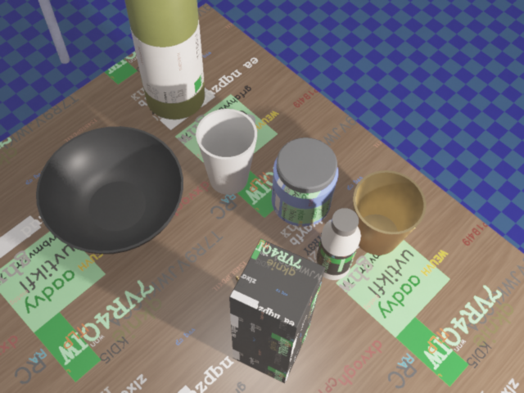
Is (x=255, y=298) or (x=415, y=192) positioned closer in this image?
(x=255, y=298)

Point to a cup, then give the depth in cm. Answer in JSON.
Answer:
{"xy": [387, 210], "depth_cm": 87.9}

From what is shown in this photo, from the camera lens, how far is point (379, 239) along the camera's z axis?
0.81 m

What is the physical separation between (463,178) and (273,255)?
1362 millimetres

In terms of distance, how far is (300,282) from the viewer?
0.62 metres

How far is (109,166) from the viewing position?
2.985 feet

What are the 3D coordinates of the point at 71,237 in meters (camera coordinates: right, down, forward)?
(-0.242, 0.053, 0.838)

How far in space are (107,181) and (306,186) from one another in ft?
0.94

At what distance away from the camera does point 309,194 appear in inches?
31.87

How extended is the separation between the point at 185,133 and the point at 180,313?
0.890 feet

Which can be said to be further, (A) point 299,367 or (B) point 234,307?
(A) point 299,367

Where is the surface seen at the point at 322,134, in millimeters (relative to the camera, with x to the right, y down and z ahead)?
(87, -90, 957)

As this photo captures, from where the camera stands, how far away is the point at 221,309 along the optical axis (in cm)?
82.5

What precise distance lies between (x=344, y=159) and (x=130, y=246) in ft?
1.08

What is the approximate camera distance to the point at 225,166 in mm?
824

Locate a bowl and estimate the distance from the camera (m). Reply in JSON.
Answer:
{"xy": [110, 190], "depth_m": 0.900}

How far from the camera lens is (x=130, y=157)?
909 millimetres

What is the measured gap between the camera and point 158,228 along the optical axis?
846 millimetres
